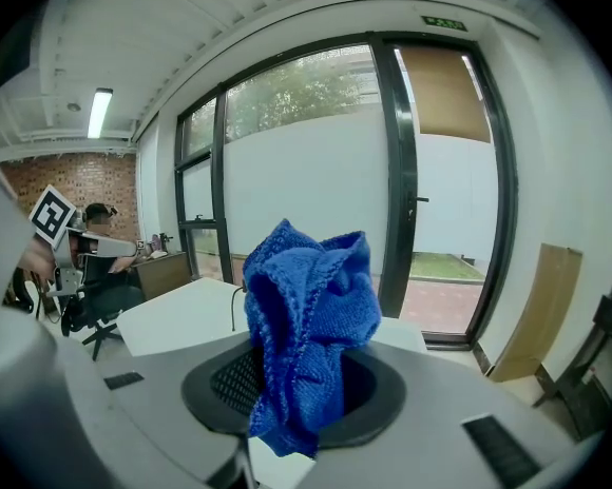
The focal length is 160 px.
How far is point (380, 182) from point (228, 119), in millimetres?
1438 mm.
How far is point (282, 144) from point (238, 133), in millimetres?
478 mm.
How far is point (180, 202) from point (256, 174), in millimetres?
1136 mm.
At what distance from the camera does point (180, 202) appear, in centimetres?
156.4 cm.
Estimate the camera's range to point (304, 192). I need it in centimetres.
110.8 cm.
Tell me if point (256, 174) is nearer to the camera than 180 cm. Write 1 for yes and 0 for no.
1
